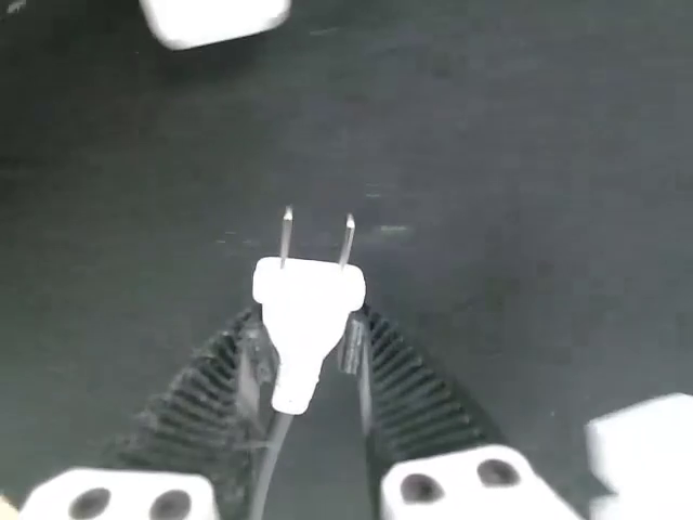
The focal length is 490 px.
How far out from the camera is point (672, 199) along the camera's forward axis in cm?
18.2

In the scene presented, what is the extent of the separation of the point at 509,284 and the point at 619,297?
4.8cm

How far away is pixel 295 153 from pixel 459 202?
0.057 meters

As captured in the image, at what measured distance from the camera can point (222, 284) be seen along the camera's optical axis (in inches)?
6.17

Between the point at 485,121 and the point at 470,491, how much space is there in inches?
4.65

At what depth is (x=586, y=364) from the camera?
0.643 feet

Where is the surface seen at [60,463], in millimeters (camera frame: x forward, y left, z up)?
(163, 93, -69)

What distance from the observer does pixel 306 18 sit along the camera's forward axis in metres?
0.140

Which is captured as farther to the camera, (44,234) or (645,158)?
(645,158)

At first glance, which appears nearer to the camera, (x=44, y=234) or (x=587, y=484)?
(x=44, y=234)

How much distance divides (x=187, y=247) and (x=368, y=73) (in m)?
0.076

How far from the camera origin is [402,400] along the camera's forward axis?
9.5cm

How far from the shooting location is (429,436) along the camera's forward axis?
0.283ft

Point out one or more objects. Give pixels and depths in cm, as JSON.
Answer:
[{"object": "plug", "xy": [309, 290], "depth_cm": 11.8}]

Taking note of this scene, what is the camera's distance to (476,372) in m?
0.186

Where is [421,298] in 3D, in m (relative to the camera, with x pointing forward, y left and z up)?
(0.172, -0.028, -0.016)

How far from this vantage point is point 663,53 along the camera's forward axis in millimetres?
164

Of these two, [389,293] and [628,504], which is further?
[628,504]
